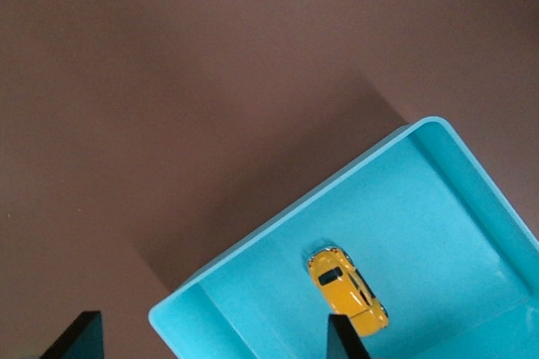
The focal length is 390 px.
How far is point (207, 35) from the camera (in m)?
0.41
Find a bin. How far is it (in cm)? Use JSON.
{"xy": [220, 339], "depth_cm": 43.7}
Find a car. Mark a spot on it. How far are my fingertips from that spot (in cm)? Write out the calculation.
Where the fingertips would meet: at (218, 322), depth ≈ 16.4 cm
Car: at (347, 291), depth ≈ 39.1 cm
Ahead = object depth - fingertip depth = 39.1 - 16.4 = 22.7 cm
Right of the fingertips ≈ 11.7 cm
Down from the fingertips ≈ 5.1 cm
Distance = √(ahead² + right² + down²) = √(22.7² + 11.7² + 5.1²) = 26.0 cm
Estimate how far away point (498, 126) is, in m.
0.36
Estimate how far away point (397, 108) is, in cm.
38.0
